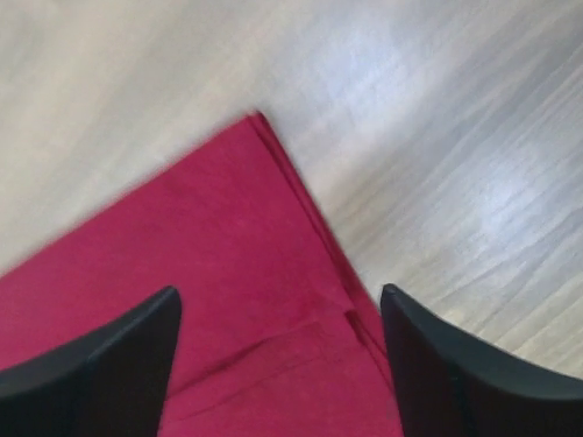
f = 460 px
Q: you're the gripper. is the red cloth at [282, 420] less than 0.079 meters from your fingertips?
A: No
